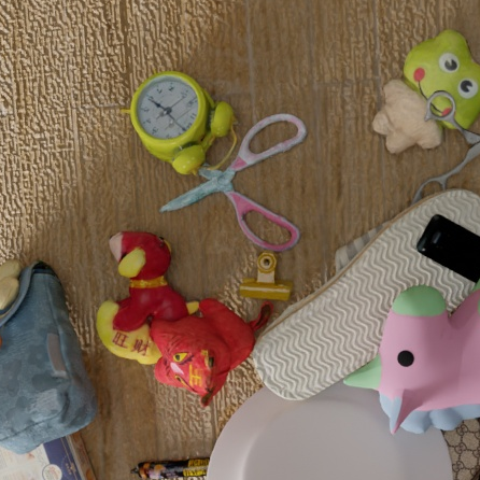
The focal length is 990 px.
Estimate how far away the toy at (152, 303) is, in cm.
100.2
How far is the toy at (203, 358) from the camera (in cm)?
97.2
